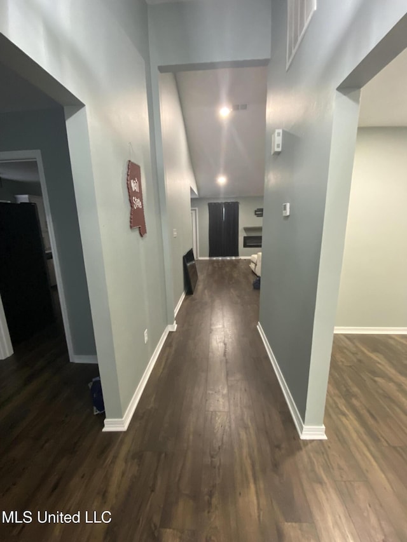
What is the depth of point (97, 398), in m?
1.615
